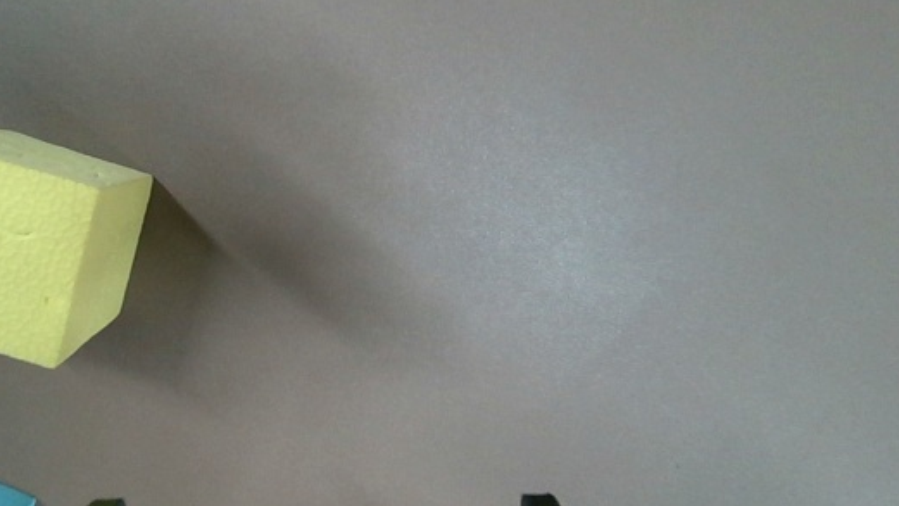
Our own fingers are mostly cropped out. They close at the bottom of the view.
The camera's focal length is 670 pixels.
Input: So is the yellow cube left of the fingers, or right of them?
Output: left
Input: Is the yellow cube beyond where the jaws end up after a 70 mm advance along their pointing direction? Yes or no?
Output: no
